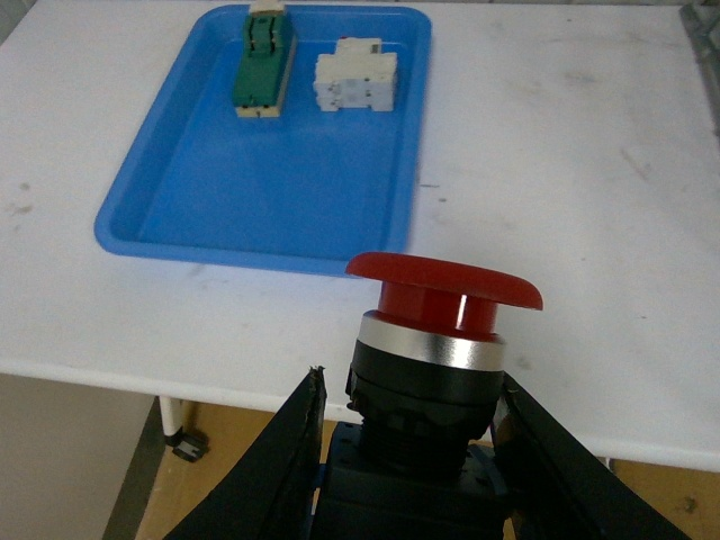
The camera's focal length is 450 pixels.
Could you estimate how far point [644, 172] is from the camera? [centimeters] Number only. 40.2
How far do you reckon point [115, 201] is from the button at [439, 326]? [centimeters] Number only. 41.1
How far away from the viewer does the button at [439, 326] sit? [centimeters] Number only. 8.0
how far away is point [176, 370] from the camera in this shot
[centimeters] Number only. 35.1
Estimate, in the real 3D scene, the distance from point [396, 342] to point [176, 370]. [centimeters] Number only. 31.6
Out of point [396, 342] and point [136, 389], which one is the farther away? point [136, 389]
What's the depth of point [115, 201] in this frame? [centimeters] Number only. 40.7
